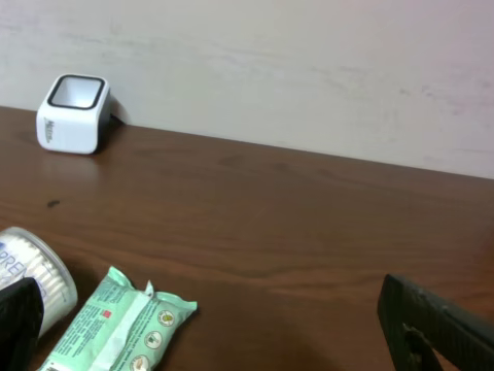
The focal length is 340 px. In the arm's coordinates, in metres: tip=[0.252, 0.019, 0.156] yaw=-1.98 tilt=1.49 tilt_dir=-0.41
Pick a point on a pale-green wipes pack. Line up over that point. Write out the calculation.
Pale-green wipes pack: pixel (115, 339)
Spot straight below the gripper: below the picture
Error right in the picture: about -0.050 m
Error up in the picture: about 0.082 m
Picture right, in the arm's axes = (cos(yaw), sin(yaw)) = (cos(-1.98), sin(-1.98)) = (-0.398, -0.917)
Picture up, in the arm's axes = (-sin(yaw), cos(yaw)) = (0.917, -0.398)
Move = error right * picture right + error up * picture up = -0.050 * (-0.398, -0.917) + 0.082 * (0.917, -0.398) = (0.095, 0.013) m
New position = tip + move = (0.252, 0.019) + (0.095, 0.013) = (0.347, 0.032) m
Distance to move = sqrt(0.095^2 + 0.013^2) = 0.096 m
Lined up before moving (within 0.02 m)? 0.096 >= 0.02, so no
